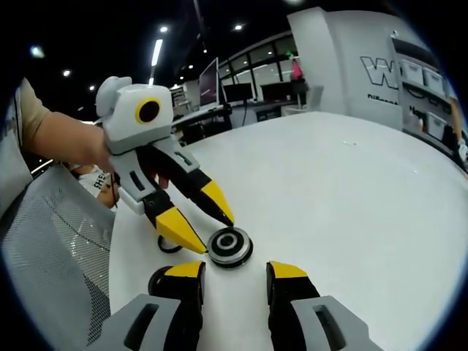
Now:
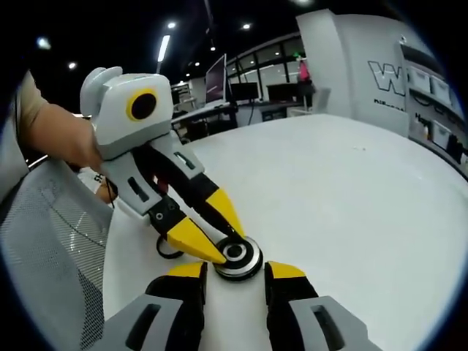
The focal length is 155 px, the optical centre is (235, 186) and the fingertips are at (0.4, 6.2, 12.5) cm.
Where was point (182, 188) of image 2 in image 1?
[180, 181]
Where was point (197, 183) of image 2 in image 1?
[194, 176]
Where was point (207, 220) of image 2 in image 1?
[202, 208]
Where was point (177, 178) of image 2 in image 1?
[177, 172]
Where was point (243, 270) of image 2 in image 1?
[234, 257]
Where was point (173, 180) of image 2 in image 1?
[173, 176]
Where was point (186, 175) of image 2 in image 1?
[184, 169]
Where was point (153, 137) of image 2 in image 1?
[156, 139]
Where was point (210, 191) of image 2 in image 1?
[205, 182]
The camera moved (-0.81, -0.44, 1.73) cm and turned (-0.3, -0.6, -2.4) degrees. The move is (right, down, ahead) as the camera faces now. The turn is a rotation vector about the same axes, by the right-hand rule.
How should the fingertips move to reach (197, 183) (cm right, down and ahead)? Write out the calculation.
Match in image 1: (194, 176)
Lens distortion: small
Without the rotation = (194, 176) rotated by (0.3, 0.6, 2.4) degrees = (196, 174)
Shift in y = 174 − 183 = -9 px, too small to triangulate
Depth ≈ 13.1 cm
Right of the camera = (x − centre x) × depth / focal length = (197 − 235) × 13.1 / 155 = -3.2 cm
Down from the camera = (y − centre y) × depth / focal length = (183 − 186) × 13.1 / 155 = -0.3 cm
From the fingertips = (right, down, depth) − fingertips = (-3.2, -0.3, 13.1) − (0.4, 6.2, 12.5) = (-3.6, -6.5, 0.6) cm
Would the fingertips close on that exact spot? no
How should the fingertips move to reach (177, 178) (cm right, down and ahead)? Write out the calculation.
Match in image 1: (177, 172)
Lens distortion: small
Without the rotation = (177, 172) rotated by (0.3, 0.6, 2.4) degrees = (179, 169)
Shift in y = 169 − 178 = -9 px, too small to triangulate
Depth ≈ 13.8 cm
Right of the camera ≈ -5.5 cm
Down from the camera ≈ -0.8 cm
From the fingertips = (right, down, depth) − fingertips = (-5.5, -0.8, 13.8) − (0.4, 6.2, 12.5) = (-5.9, -7.0, 1.3) cm
Would the fingertips close on that exact spot? no
